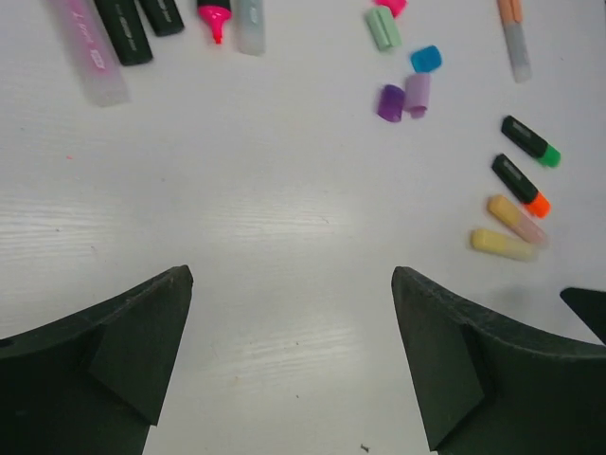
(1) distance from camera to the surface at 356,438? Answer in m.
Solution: about 0.343 m
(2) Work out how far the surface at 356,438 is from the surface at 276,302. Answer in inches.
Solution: about 6.0 in
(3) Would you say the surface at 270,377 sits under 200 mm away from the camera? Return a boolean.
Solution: false
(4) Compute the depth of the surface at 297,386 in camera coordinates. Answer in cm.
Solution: about 31.9 cm
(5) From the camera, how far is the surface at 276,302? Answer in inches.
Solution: about 12.4 in
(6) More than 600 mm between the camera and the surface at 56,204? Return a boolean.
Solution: false
